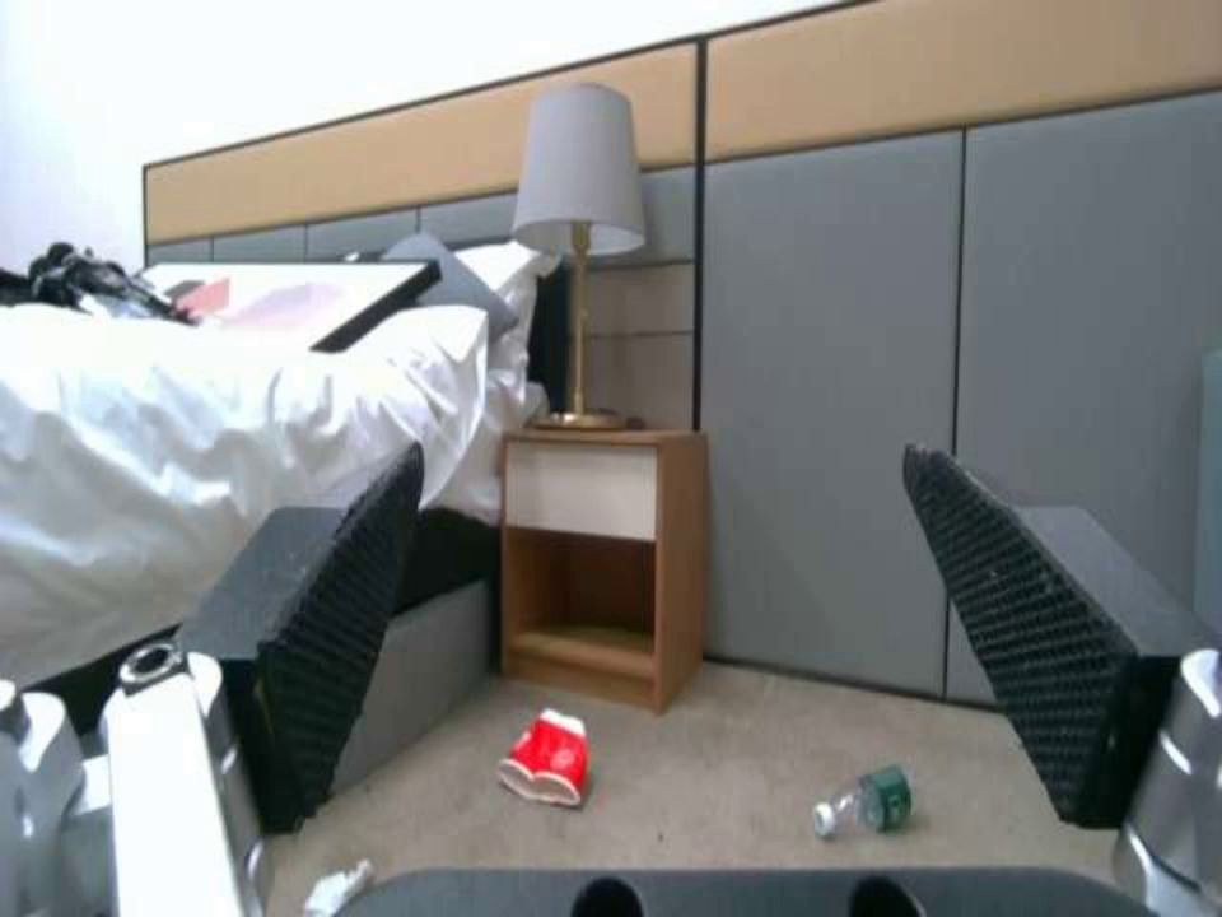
1. Where along the depth axis is the green bottle, counting from the camera? [inches] Round it.
34
2. how long the green bottle is? [inches] Round it.
6
